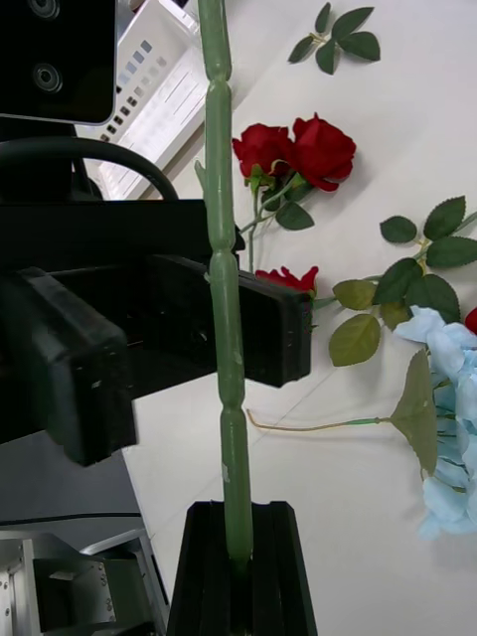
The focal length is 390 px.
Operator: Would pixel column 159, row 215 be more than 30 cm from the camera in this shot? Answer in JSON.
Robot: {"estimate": false}
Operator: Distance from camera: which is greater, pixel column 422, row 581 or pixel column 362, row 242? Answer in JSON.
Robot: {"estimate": "pixel column 362, row 242"}
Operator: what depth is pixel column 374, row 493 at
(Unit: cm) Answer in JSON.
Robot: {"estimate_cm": 35.6}
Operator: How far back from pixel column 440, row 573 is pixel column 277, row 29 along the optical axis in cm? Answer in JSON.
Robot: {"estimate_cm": 33.4}
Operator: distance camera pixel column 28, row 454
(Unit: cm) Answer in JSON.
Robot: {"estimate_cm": 215.1}
